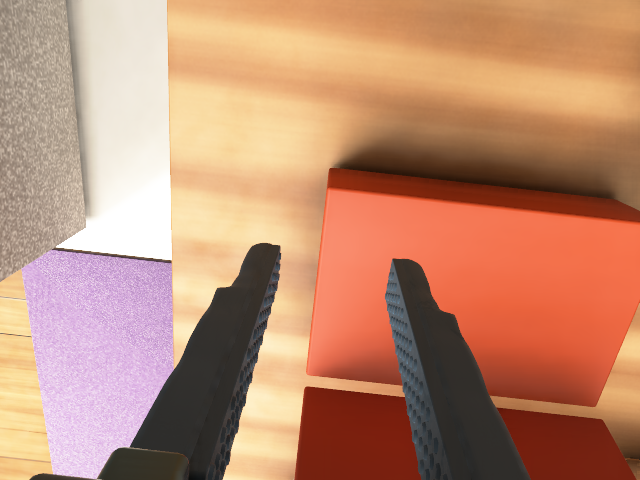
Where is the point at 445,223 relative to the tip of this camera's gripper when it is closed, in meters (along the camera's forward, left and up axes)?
(0.066, -0.061, 0.021)

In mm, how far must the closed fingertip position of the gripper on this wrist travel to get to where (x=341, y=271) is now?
78

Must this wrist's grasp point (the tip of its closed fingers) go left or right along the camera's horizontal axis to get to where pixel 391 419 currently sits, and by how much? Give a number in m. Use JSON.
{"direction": "right", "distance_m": 0.035}

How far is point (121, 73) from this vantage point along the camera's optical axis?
104.6 cm

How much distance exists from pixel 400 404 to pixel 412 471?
0.041 meters

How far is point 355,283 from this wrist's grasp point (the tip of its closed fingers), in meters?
0.083

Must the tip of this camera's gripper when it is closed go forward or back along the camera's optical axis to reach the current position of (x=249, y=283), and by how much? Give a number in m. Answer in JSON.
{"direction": "back", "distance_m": 0.036}

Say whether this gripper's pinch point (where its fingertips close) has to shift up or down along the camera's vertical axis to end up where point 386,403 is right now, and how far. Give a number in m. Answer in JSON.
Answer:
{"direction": "down", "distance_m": 0.084}

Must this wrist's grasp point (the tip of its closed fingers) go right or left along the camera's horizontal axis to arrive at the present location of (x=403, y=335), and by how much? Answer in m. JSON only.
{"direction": "right", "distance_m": 0.019}

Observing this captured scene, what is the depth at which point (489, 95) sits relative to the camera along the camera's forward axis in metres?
0.257

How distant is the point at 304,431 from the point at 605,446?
169 mm

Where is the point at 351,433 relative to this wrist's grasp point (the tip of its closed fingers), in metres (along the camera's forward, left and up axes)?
(0.072, -0.012, -0.093)

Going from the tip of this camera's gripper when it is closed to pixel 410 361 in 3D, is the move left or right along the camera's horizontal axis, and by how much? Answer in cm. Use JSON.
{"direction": "right", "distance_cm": 1.8}

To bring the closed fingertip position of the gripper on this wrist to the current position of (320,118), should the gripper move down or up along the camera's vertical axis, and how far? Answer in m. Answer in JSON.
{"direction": "up", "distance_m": 0.084}

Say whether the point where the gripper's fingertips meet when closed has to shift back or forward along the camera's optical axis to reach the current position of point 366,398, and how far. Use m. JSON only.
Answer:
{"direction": "forward", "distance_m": 0.093}

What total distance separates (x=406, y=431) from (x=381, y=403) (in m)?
0.021

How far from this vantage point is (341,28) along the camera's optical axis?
0.247 meters

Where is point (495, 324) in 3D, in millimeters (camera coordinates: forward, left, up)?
(254, -100, -48)

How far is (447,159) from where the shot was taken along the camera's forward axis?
0.888 feet

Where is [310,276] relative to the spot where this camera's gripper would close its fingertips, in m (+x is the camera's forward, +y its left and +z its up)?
(0.135, 0.012, -0.013)
